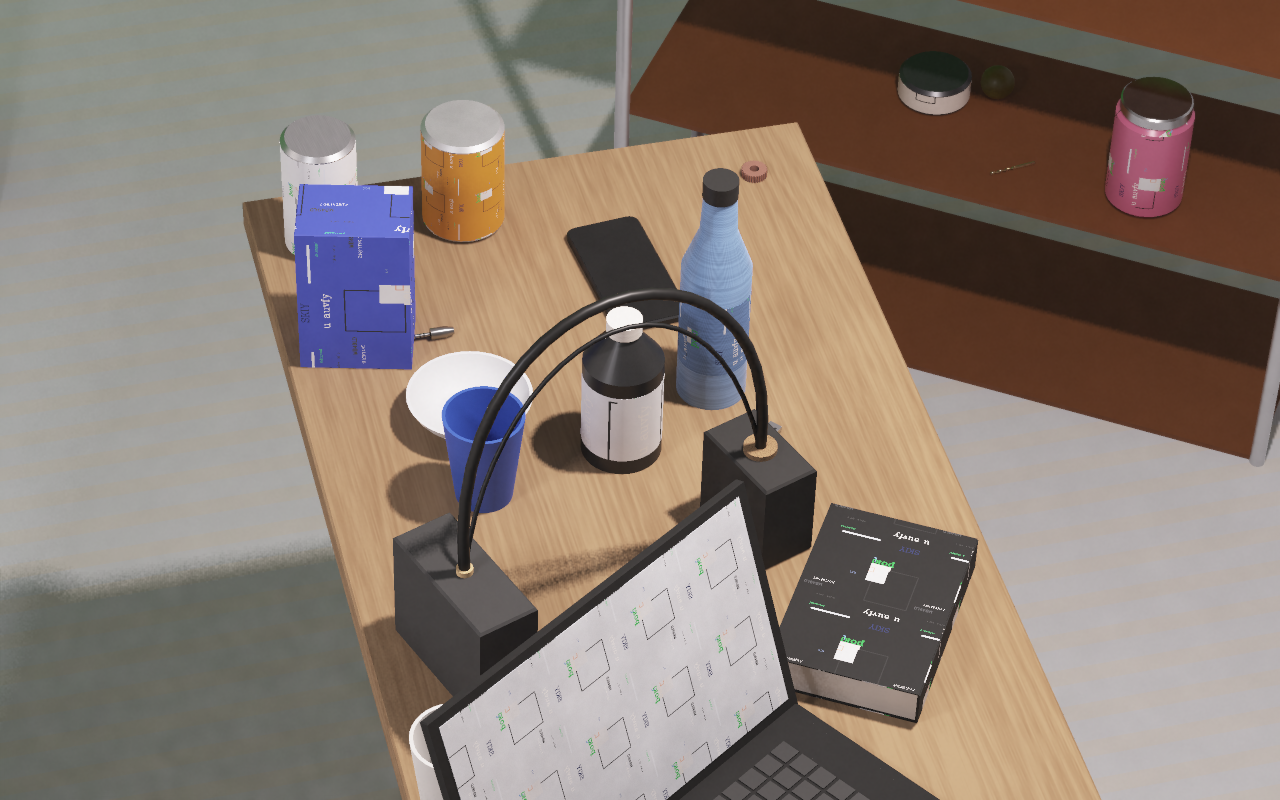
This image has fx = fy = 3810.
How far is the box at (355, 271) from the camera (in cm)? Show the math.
True size ≈ 16.3 cm
Opposite edges: (355, 185), (355, 367)
Apparent size = 367 - 185 = 182 px
Distance = focal length × true size / apparent size = 3810 × 16.3 / 182 = 341.2 cm
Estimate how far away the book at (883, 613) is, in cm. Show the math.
True size ≈ 13.0 cm
Opposite edges: (798, 582), (948, 638)
Apparent size = √((948 - 798)² + (638 - 582)²) = 160 px
Distance = focal length × true size / apparent size = 3810 × 13.0 / 160 = 309.6 cm
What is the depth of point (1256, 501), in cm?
440.4
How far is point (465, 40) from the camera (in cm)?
499.7
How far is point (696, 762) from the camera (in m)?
2.924
